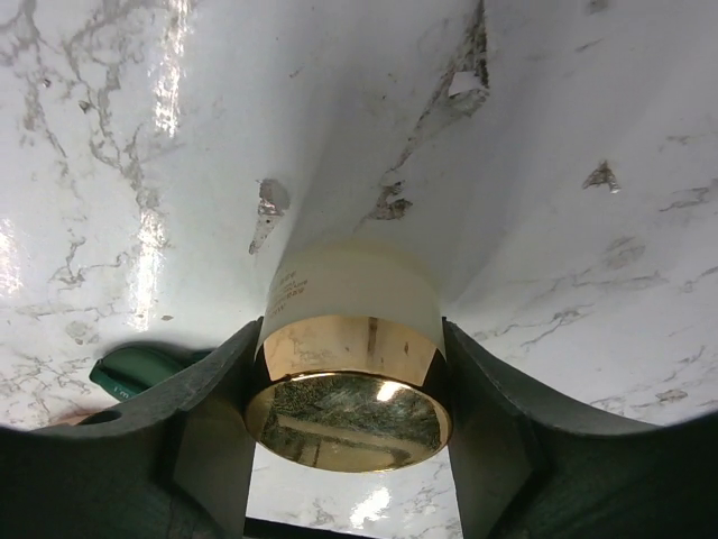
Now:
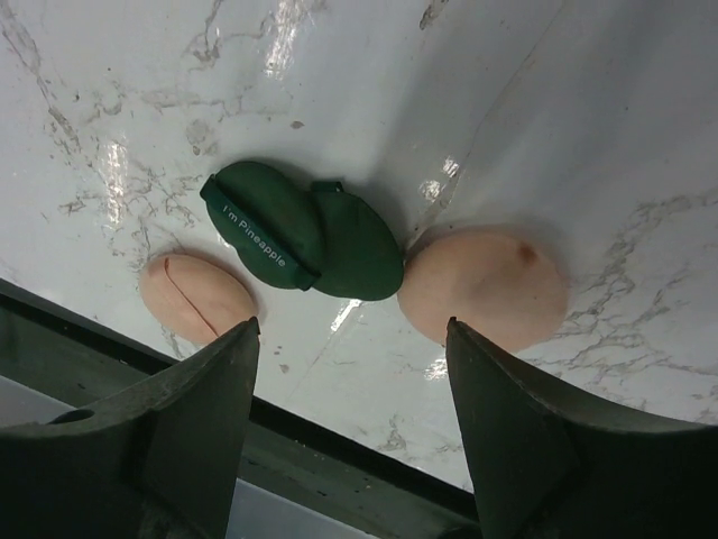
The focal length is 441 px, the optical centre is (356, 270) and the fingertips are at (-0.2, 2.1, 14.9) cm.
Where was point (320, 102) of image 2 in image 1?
[182, 302]
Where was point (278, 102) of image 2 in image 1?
[146, 305]
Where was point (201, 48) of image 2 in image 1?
[66, 276]
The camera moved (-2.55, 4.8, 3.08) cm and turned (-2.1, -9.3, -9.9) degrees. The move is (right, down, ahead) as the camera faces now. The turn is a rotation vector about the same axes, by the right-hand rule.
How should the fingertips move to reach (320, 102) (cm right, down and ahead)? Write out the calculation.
Match in image 1: (182, 302)
Lens distortion: small
With the camera's turn undone = (182, 302) rotated by (2.1, 9.3, 9.9) degrees = (259, 262)
Shift in y = 262 - 102 = 160 px
Pixels from centre = 262 - 270 = -8 px
Depth = (focal length · move down - pixels from centre · move ahead) / shift = (441 · 4.8 - (-8) · 3.08) / 160 = (2116.8 - (-24.64)) / 160 = 2141.44 / 160 = 13.4 cm
Right of the camera = (x - centre x) · depth / focal length = (320 - 356) · 13.4 / 441 = -1.1 cm
Down from the camera = (y - centre y) · depth / focal length = (102 - 270) · 13.4 / 441 = -5.1 cm
Offset = (right, down, depth) - fingertips = (-1.1, -5.1, 13.4) - (-0.2, 2.1, 14.9) = (-0.9, -7.2, -1.5) cm
Between the fingers? no
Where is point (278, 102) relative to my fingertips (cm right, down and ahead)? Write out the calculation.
Match in image 1: (146, 305)
Lens distortion: small
With the camera's turn undone = (146, 305) rotated by (2.1, 9.3, 9.9) degrees = (227, 259)
Shift in y = 259 - 102 = 157 px
Pixels from centre = 259 - 270 = -11 px
Depth = (focal length · move down - pixels from centre · move ahead) / shift = (441 · 4.8 - (-11) · 3.08) / 157 = (2116.8 - (-33.88)) / 157 = 2150.68 / 157 = 13.7 cm
Right of the camera = (x - centre x) · depth / focal length = (278 - 356) · 13.7 / 441 = -2.4 cm
Down from the camera = (y - centre y) · depth / focal length = (102 - 270) · 13.7 / 441 = -5.2 cm
Offset = (right, down, depth) - fingertips = (-2.4, -5.2, 13.7) - (-0.2, 2.1, 14.9) = (-2.2, -7.3, -1.2) cm
Between the fingers? no
